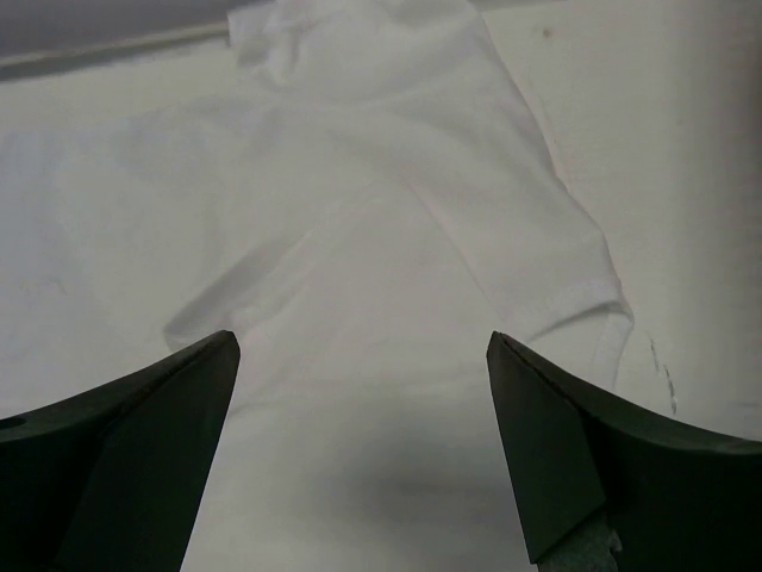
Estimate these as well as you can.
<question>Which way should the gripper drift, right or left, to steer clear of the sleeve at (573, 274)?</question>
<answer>left</answer>
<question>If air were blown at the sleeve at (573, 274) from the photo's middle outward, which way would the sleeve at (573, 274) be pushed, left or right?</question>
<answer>right</answer>
